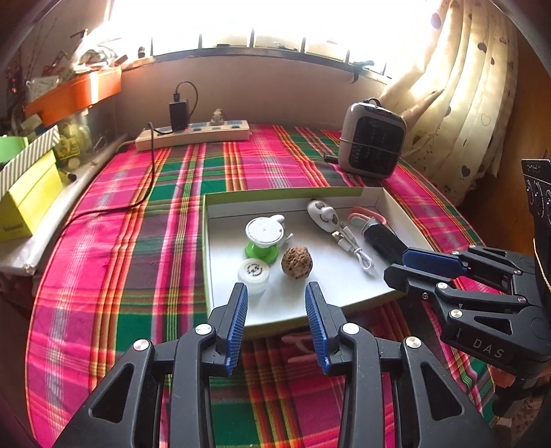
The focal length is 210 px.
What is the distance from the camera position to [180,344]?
0.07 meters

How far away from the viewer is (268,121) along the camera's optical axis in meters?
0.54

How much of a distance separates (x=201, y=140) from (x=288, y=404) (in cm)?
45.2

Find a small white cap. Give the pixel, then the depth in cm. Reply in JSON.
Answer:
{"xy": [253, 272], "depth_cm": 17.3}

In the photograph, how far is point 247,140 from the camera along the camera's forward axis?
16.64 inches

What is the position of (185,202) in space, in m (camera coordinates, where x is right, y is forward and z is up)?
(-0.117, 0.258, 0.042)

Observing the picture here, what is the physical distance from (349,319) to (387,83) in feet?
2.30

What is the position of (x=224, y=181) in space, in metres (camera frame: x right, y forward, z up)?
(-0.075, 0.298, 0.078)

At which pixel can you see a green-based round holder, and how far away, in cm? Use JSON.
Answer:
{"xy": [263, 238], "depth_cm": 18.4}

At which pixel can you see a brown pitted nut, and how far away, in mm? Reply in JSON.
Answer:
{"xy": [296, 261], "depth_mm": 177}

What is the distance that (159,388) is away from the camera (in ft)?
0.18

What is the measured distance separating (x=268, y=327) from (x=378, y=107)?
36.2 cm

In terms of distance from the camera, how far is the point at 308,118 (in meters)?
0.55

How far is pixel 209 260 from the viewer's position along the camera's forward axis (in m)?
0.18

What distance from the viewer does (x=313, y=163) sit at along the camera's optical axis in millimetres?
366

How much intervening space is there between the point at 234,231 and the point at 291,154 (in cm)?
23.3

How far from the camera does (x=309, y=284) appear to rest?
115 mm

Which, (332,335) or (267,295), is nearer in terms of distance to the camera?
(332,335)

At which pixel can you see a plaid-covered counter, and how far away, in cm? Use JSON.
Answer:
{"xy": [145, 241], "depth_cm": 20.6}

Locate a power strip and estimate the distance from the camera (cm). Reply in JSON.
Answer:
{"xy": [193, 134], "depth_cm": 38.2}

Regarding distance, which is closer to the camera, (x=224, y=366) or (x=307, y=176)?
(x=224, y=366)

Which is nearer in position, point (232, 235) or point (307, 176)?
point (232, 235)

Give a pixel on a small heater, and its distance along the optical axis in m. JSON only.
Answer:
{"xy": [374, 140], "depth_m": 0.307}
